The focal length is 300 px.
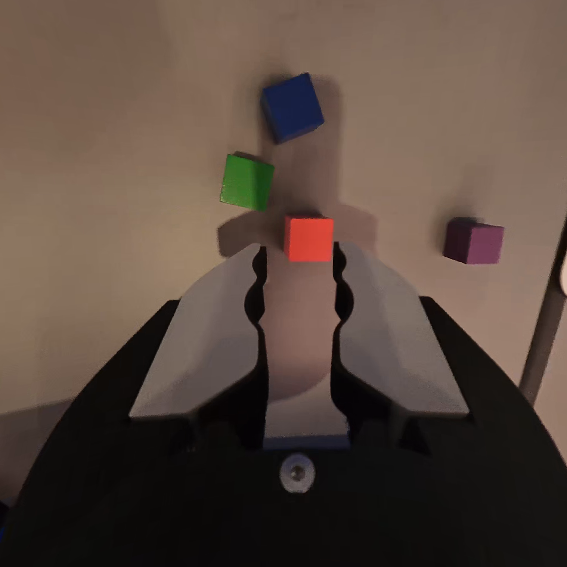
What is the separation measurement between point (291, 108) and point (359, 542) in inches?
6.46

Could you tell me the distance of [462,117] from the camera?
184 mm

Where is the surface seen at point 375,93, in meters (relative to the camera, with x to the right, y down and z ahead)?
(0.057, -0.118, 0.173)

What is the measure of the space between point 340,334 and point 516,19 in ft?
0.785

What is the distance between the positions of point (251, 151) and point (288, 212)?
0.043 meters

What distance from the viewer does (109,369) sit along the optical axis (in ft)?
0.254

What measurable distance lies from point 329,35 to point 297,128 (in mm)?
65

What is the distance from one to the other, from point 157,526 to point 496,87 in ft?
0.869

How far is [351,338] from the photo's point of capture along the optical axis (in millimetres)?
81

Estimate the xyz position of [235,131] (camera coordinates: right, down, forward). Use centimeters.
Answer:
(-2.8, -9.0, 17.2)

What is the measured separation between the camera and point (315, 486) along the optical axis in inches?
2.01

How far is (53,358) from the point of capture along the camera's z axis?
201 mm

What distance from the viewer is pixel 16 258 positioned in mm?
180

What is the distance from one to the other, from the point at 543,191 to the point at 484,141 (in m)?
0.065

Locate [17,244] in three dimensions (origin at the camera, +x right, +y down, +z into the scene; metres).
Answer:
(-0.148, -0.023, 0.178)

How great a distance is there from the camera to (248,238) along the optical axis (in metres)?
0.192

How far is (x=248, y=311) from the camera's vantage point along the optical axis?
9.6 centimetres

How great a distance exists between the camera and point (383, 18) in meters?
0.161
